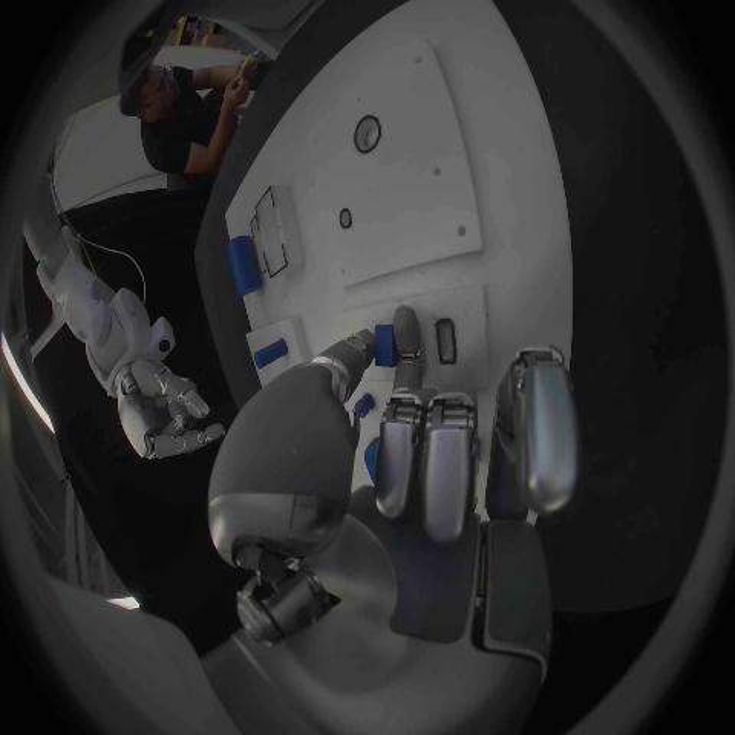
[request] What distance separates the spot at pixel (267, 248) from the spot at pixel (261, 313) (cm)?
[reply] Roughly 9.9 centimeters.
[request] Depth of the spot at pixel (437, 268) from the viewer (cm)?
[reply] Roughly 12.1 centimeters from the viewpoint.
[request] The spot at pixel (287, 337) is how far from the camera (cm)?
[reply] Depth: 22.4 centimeters.
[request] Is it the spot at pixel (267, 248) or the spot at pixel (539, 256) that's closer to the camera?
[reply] The spot at pixel (539, 256) sits closer.
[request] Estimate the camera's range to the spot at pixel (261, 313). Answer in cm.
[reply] Maybe 26.9 centimeters.
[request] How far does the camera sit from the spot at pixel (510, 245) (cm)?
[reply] Maybe 9.1 centimeters.
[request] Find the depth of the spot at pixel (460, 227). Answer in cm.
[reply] About 9.8 centimeters.
